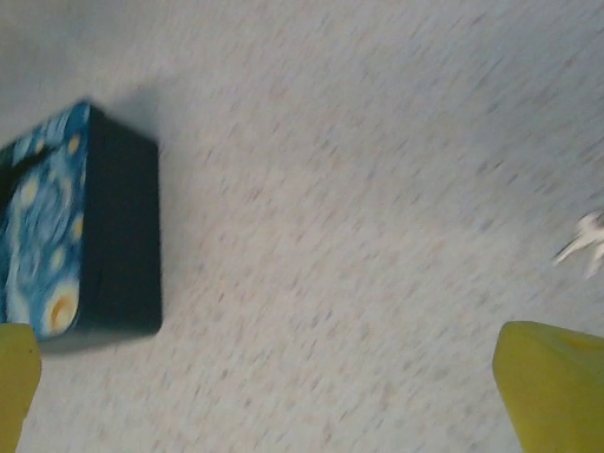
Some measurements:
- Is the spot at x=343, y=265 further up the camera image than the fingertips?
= yes
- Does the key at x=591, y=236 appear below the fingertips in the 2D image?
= no
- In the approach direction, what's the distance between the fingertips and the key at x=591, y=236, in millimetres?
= 112
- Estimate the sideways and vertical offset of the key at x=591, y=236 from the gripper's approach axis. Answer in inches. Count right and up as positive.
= 6.1, -1.9
